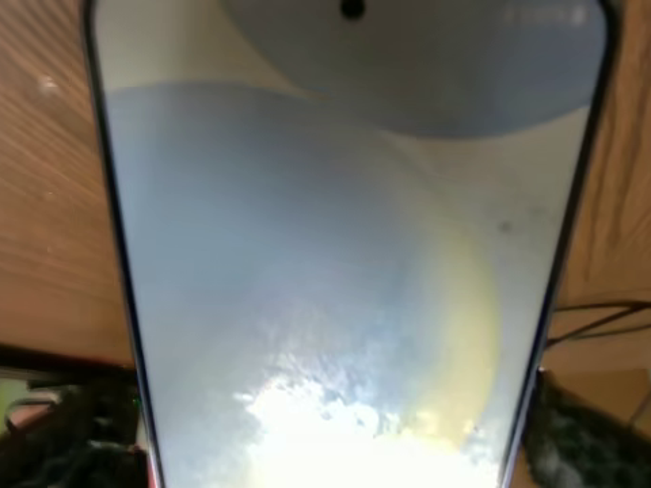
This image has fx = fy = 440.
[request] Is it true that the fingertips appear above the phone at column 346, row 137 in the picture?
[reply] No
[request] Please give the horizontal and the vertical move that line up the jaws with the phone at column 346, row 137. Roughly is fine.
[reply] Right: 0 inches / up: 2 inches
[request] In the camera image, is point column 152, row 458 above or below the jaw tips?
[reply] Below
